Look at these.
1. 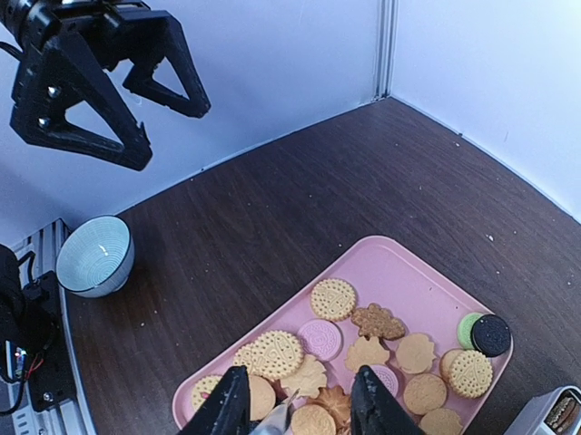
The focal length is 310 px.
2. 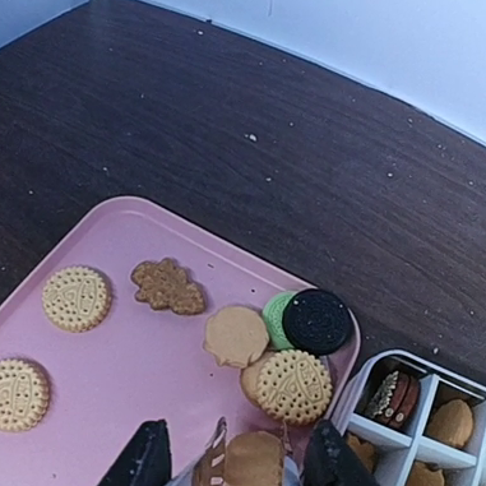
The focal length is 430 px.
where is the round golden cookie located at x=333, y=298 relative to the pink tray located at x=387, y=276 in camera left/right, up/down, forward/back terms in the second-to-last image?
Left 6.5cm; down 1.8cm; back 2.4cm

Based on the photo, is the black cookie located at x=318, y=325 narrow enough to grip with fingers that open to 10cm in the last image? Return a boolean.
True

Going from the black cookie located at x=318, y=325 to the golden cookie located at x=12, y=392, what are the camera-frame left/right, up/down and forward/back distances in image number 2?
Left 19.2cm; down 3.8cm; back 4.0cm

